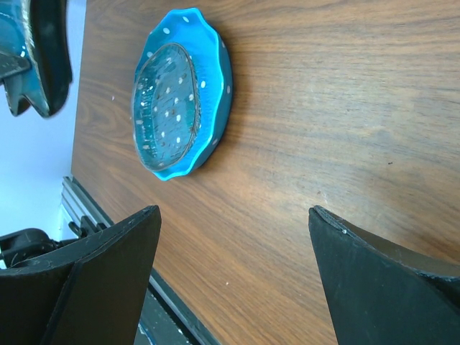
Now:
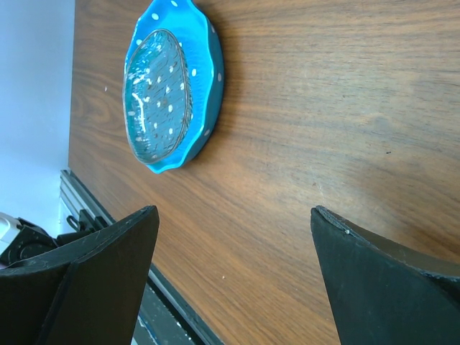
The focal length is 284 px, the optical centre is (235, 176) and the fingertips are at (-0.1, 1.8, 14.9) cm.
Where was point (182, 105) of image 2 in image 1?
[191, 115]
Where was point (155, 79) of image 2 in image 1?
[164, 90]
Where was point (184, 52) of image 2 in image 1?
[194, 64]
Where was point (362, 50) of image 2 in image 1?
[366, 68]
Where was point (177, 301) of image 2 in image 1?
[178, 308]
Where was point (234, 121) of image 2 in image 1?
[241, 132]
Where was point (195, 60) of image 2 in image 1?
[205, 72]
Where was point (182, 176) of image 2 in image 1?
[188, 184]
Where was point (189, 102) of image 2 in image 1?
[198, 112]
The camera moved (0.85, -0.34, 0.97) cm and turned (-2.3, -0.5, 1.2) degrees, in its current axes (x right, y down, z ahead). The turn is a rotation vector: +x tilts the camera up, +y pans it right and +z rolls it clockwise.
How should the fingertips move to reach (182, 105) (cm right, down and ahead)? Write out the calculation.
In image 1: (191, 115)
Lens distortion: small, but there's too little parallax to triangulate reliably
Depth ≈ 31.2 cm
Right of the camera = (x − centre x) × depth / focal length = (182 − 235) × 31.2 / 284 = -5.8 cm
Down from the camera = (y − centre y) × depth / focal length = (105 − 176) × 31.2 / 284 = -7.8 cm
Offset = (right, down, depth) − fingertips = (-5.8, -7.8, 31.2) − (-0.1, 1.8, 14.9) = (-5.7, -9.6, 16.3) cm
Would closing now pinch that exact spot? no
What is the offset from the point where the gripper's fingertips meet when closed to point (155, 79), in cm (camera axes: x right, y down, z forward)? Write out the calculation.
In image 1: (164, 90)
Lens distortion: small
Without the rotation = (164, 90) rotated by (2.3, 0.5, -1.2) degrees = (164, 79)
Parallax in x = 164 − 155 = 9 px, too small to triangulate
Depth ≈ 35.2 cm
Right of the camera ≈ -10.0 cm
Down from the camera ≈ -12.2 cm
Offset = (right, down, depth) − fingertips = (-10.0, -12.2, 35.2) − (-0.1, 1.8, 14.9) = (-9.9, -14.0, 20.3) cm
Would closing now pinch that exact spot? no
